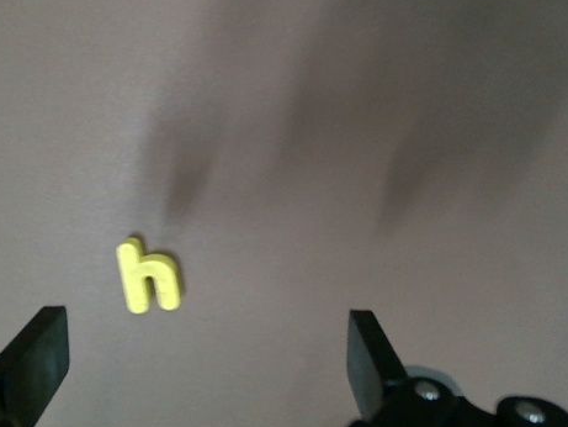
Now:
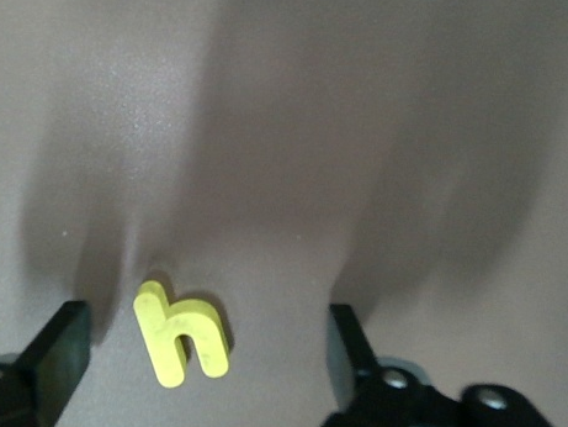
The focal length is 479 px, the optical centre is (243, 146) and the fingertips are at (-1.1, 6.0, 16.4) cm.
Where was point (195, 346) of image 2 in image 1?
[157, 285]
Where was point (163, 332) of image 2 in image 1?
[135, 273]
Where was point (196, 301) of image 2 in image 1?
[162, 256]
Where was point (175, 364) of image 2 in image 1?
[141, 297]
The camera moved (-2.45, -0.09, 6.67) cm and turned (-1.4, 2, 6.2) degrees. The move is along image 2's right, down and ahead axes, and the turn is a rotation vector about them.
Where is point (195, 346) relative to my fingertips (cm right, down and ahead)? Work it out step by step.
Same point in image 1: (157, 285)
Lens distortion: small
Without the rotation = (157, 285) rotated by (1.4, -2, -6.2) degrees = (155, 283)
Shift in y = 283 - 346 = -63 px
Pixels from centre = 283 - 146 = 137 px
Depth = (focal length · move down - pixels from centre · move ahead) / shift = (479 · (-0.09) - 137 · 6.67) / (-63) = (-43.11 - 913.79) / (-63) = -956.9 / (-63) = 15.2 cm
Right of the camera = (x - centre x) · depth / focal length = (195 - 243) · 15.2 / 479 = -1.5 cm
Down from the camera = (y - centre y) · depth / focal length = (346 - 146) · 15.2 / 479 = 6.3 cm
From the fingertips = (right, down, depth) - fingertips = (-1.5, 6.3, 15.2) - (-1.1, 6.0, 16.4) = (-0.4, 0.3, -1.2) cm
Between the fingers? yes
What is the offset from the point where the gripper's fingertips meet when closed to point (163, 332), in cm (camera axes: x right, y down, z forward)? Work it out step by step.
Same point in image 1: (135, 273)
Lens distortion: small
Without the rotation = (135, 273) rotated by (1.4, -2, -6.2) degrees = (132, 273)
Shift in y = 273 - 332 = -59 px
Pixels from centre = 273 - 146 = 127 px
Depth = (focal length · move down - pixels from centre · move ahead) / shift = (479 · (-0.09) - 127 · 6.67) / (-59) = (-43.11 - 847.09) / (-59) = -890.2 / (-59) = 15.1 cm
Right of the camera = (x - centre x) · depth / focal length = (163 - 243) · 15.1 / 479 = -2.5 cm
Down from the camera = (y - centre y) · depth / focal length = (332 - 146) · 15.1 / 479 = 5.9 cm
From the fingertips = (right, down, depth) - fingertips = (-2.5, 5.9, 15.1) - (-1.1, 6.0, 16.4) = (-1.4, -0.1, -1.3) cm
Between the fingers? yes
